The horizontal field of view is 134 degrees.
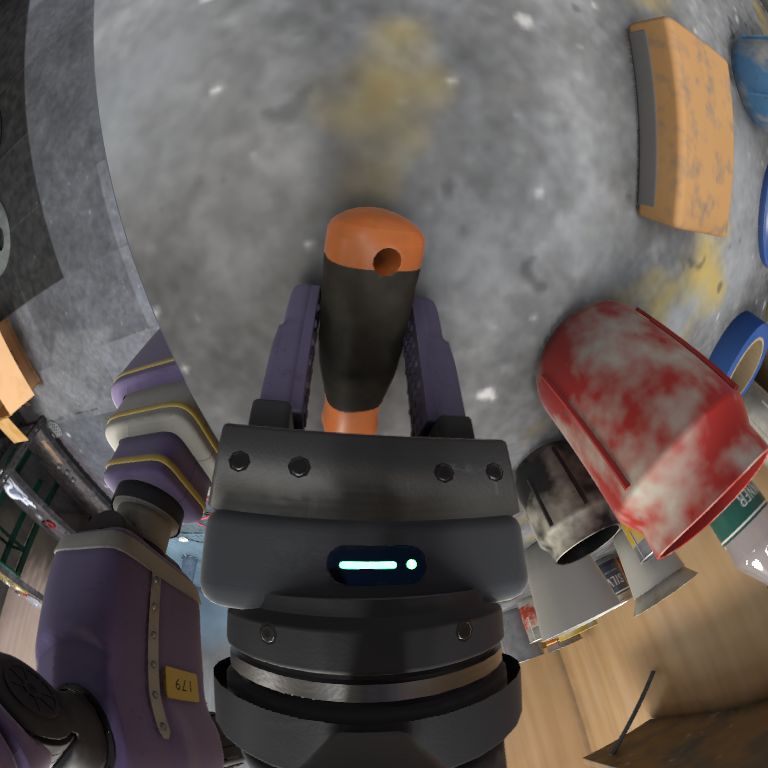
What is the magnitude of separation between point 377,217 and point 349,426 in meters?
0.085

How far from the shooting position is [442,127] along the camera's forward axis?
9.5cm

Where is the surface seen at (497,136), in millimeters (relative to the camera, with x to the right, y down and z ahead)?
(44, -97, 97)

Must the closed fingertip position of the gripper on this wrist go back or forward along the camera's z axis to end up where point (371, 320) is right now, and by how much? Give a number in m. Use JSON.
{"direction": "back", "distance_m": 0.022}

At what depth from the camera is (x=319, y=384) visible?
6.12 inches

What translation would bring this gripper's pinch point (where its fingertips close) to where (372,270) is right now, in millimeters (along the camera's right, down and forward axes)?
(5, -3, -33)

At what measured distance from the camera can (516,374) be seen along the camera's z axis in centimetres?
16.9

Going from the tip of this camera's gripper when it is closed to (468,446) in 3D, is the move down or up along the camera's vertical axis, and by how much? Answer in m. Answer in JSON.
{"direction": "down", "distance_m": 0.046}

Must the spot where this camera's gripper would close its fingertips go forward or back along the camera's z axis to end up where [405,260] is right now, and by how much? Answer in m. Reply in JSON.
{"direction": "back", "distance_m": 0.032}

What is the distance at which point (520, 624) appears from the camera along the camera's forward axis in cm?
53.4

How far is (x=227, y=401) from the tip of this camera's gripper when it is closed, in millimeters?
86

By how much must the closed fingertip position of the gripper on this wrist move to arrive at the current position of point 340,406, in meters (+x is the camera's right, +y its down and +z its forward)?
(-0.009, 0.040, 0.005)

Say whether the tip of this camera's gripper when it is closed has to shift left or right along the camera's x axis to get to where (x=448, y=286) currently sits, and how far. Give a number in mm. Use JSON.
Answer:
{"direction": "right", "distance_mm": 36}

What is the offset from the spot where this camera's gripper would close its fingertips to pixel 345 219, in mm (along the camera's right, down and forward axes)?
(-3, -19, -36)

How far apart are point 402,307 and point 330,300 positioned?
0.024 metres

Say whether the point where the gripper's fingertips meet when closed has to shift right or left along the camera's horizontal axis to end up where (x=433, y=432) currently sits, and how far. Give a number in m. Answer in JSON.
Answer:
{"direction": "right", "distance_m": 0.022}

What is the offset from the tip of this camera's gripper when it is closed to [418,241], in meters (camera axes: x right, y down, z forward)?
(0.019, -0.013, -0.032)

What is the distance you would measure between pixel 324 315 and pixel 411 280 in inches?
1.26

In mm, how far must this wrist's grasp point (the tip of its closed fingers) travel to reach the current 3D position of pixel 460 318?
47

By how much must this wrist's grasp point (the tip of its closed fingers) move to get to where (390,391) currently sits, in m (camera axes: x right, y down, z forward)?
(0.011, 0.035, 0.037)
